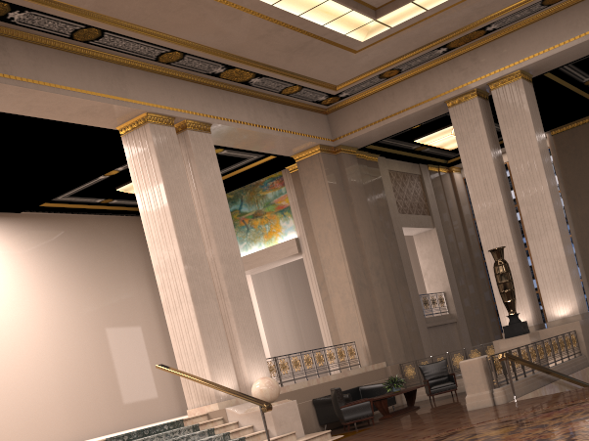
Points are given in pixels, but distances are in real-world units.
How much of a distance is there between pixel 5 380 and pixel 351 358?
7708 millimetres

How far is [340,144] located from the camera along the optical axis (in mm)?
21038

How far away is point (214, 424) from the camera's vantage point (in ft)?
47.9

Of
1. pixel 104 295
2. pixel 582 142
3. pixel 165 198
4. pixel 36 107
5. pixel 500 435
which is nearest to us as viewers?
pixel 500 435

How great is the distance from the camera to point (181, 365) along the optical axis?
50.5 feet

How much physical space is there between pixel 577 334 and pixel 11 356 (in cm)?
1205

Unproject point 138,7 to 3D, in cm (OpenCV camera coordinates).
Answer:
(-239, -322, 1417)

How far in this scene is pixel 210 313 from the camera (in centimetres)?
1557

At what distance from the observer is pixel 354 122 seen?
20.8 meters

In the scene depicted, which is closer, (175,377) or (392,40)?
(392,40)

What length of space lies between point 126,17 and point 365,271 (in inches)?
345

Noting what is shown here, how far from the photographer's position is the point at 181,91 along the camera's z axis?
1676 centimetres

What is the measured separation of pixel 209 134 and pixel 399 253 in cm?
725

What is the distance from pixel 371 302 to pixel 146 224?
6738 mm

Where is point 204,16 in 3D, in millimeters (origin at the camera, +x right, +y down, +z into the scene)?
(-1456, -3286, 15021)

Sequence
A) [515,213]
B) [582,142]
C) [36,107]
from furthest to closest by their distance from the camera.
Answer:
1. [582,142]
2. [515,213]
3. [36,107]

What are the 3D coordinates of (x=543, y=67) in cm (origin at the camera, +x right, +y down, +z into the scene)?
(529, -319, 1899)

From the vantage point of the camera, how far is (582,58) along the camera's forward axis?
19.0 metres

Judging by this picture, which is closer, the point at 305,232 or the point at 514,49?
the point at 514,49

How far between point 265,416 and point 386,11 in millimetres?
7778

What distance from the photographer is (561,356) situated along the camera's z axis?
1637cm

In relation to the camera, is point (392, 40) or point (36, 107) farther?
point (392, 40)

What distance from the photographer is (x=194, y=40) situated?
15848 millimetres
